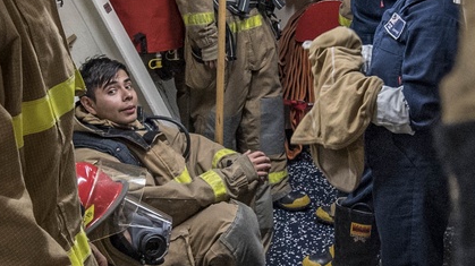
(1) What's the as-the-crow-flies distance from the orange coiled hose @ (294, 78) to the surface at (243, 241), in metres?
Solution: That's roughly 1.43 meters.
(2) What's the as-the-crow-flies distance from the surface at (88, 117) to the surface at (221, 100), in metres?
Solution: That's roughly 0.80 meters.
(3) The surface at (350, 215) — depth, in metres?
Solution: It's 2.51 meters away.
